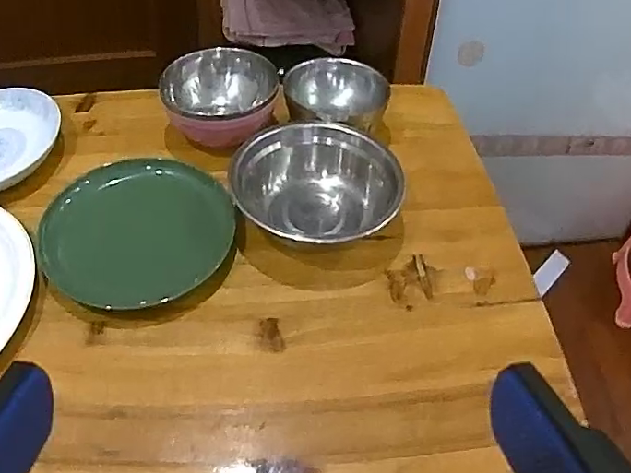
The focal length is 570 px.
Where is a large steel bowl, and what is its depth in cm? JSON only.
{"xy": [318, 182], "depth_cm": 52.1}
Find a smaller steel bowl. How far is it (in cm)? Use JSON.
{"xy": [337, 91], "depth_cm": 58.2}
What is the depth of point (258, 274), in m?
0.46
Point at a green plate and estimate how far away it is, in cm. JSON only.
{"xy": [138, 234], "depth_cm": 48.3}
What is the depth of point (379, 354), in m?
0.41
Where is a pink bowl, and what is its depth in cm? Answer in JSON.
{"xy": [220, 94], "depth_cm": 57.8}
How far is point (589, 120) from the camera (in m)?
1.06
